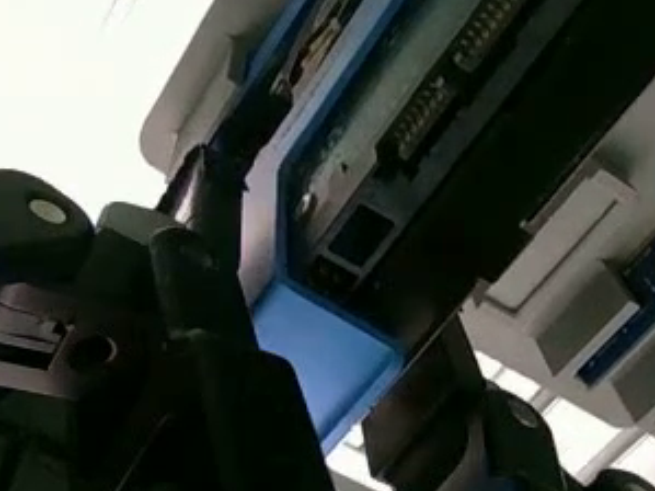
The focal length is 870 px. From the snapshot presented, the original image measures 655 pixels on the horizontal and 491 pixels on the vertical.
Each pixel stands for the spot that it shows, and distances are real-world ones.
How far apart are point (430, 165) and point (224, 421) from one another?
0.05 m

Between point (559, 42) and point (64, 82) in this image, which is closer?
point (559, 42)

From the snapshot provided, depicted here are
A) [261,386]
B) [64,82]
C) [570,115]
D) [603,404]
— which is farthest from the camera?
[603,404]

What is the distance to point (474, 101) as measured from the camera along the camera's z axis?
108 millimetres

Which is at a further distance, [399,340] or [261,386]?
[399,340]

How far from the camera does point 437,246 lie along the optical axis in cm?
11.6

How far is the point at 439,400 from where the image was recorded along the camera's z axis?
0.13 m

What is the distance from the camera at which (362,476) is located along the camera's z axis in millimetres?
338

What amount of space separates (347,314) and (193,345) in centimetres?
3.2

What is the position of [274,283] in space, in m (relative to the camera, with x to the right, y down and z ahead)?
(-0.007, 0.005, 0.115)

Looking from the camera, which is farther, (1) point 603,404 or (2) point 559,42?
(1) point 603,404

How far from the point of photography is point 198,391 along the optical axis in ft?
0.28

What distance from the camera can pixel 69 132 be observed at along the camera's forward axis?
0.27 meters

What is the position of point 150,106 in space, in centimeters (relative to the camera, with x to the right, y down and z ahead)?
(-5.4, -4.2, 26.6)

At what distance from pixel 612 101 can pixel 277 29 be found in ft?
0.46

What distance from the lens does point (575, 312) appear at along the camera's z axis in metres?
0.29

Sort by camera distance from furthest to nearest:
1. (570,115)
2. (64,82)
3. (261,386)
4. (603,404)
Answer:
(603,404), (64,82), (570,115), (261,386)

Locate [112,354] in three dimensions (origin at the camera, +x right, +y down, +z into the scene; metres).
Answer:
(-0.026, 0.013, 0.104)

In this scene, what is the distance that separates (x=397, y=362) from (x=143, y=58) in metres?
0.17

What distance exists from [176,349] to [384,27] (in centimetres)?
6.8

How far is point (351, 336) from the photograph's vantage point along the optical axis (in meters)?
0.12

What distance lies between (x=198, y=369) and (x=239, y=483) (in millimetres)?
16

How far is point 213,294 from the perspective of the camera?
0.351ft
